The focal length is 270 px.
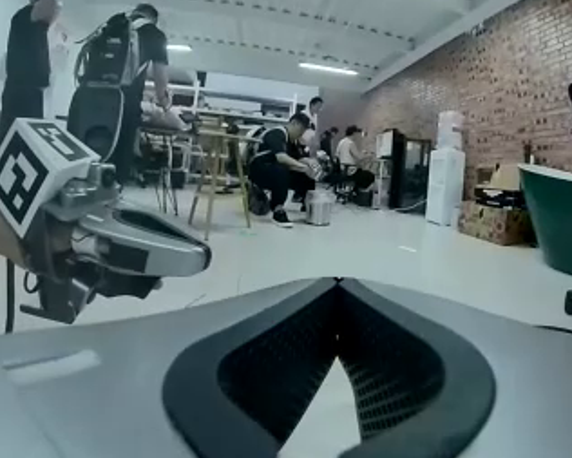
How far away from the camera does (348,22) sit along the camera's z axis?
3314 millimetres

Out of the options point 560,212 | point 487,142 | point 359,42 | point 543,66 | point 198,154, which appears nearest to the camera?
point 560,212

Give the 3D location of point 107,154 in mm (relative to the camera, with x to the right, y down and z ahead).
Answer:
(-906, -320, 1265)

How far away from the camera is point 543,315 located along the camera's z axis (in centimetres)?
83.1

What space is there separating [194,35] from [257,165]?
151.44 inches

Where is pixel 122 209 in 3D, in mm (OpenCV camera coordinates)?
(-152, -12, 247)

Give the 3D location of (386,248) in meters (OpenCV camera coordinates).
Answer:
(0.695, 0.160, 1.870)

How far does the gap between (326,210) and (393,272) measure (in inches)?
47.55

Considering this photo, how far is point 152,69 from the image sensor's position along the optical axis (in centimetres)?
145.5

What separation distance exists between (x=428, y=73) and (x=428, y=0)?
1.07 m

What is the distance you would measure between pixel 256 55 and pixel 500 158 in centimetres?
476.8

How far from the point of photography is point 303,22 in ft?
11.07

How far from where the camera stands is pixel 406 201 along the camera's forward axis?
137.88 inches

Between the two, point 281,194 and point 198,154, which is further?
point 198,154

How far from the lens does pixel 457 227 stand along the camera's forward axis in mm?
2423

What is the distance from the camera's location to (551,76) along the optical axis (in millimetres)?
1383

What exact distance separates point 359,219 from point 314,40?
3463mm

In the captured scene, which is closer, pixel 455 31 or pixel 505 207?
pixel 505 207

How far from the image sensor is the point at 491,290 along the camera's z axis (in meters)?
1.13

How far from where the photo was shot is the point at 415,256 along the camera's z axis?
172.4 cm

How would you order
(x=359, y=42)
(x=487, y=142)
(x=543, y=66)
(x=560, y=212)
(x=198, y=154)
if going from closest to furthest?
(x=560, y=212), (x=543, y=66), (x=487, y=142), (x=359, y=42), (x=198, y=154)

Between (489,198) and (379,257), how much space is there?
124.3cm

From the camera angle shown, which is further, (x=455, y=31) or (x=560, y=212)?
(x=455, y=31)
